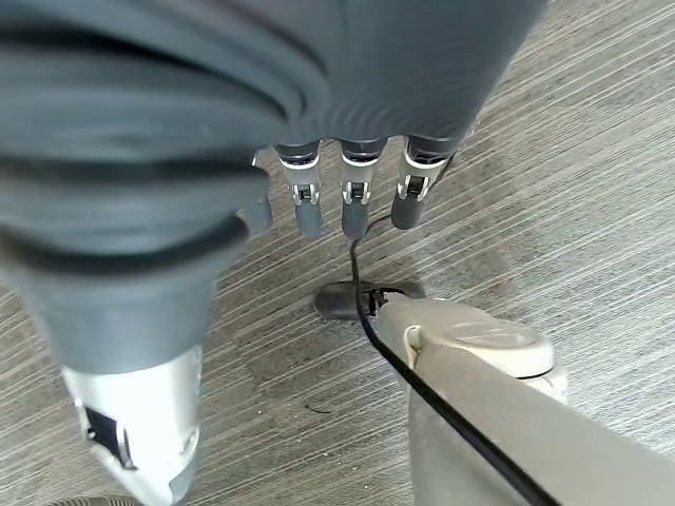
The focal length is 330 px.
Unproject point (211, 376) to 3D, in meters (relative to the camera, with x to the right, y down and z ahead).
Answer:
(-0.210, 0.201, 0.643)

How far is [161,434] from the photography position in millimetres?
67

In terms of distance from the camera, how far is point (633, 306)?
527mm

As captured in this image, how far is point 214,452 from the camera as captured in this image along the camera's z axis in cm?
66.2

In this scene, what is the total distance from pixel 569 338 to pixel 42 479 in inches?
42.79

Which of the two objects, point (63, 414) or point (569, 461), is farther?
point (63, 414)

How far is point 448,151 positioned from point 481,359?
126 mm

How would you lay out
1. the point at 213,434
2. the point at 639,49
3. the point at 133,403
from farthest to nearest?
the point at 213,434, the point at 639,49, the point at 133,403

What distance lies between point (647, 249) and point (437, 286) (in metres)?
0.318

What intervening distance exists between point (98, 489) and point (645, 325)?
1.072 meters

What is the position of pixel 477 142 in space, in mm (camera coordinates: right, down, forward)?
(249, -206, 532)

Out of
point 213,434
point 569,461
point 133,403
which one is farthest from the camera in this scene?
point 213,434

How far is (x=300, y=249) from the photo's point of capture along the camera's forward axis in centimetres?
59.1

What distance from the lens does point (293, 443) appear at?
0.637 m

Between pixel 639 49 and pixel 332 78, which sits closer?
pixel 332 78

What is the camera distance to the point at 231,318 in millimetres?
623

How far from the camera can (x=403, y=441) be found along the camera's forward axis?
1.989ft

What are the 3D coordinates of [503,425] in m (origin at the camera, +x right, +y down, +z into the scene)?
(0.077, 0.065, 0.142)

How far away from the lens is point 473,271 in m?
0.556

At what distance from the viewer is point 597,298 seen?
0.533 metres

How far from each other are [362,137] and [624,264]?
2.068 ft

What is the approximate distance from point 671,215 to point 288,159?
2.159ft

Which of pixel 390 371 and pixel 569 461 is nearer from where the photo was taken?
pixel 569 461
